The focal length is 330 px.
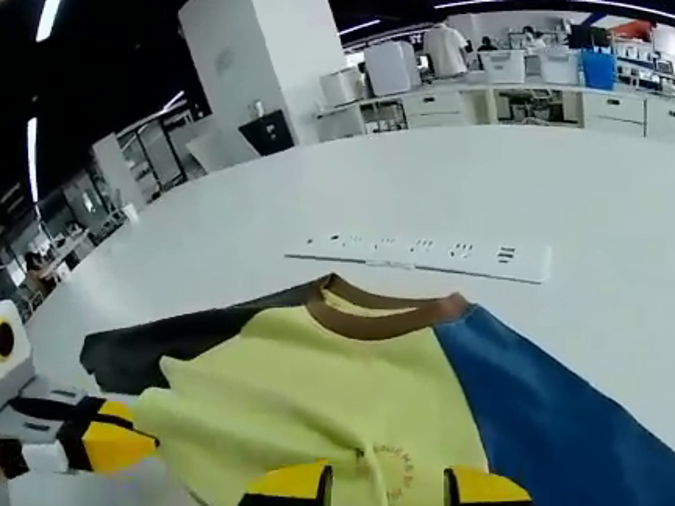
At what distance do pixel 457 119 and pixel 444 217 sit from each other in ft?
6.26

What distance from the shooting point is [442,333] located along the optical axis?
7.79 inches

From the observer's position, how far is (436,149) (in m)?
0.60

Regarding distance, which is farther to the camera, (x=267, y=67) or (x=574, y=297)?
(x=267, y=67)

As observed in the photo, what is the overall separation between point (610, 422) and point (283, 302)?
0.884 ft

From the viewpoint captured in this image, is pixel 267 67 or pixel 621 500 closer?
pixel 621 500

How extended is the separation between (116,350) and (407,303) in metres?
0.37

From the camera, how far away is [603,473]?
91 millimetres

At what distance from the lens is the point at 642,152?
385 mm

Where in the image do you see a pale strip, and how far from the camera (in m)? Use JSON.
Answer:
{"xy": [421, 250], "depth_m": 0.311}

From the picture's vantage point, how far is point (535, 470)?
111 mm

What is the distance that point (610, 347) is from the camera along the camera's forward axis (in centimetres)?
15.0

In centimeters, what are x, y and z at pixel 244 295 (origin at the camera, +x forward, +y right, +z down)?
(35.5, -10.4, 4.5)

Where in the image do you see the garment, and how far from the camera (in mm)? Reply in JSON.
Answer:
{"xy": [335, 397], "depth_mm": 194}

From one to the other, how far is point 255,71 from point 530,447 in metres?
3.06

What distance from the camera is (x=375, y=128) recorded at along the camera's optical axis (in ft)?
10.63

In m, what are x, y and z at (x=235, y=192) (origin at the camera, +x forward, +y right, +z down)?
(0.833, -0.270, -0.165)

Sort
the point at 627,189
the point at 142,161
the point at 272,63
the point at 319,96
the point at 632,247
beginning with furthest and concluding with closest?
the point at 142,161 → the point at 319,96 → the point at 272,63 → the point at 627,189 → the point at 632,247

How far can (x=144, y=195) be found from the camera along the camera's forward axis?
5.32 meters
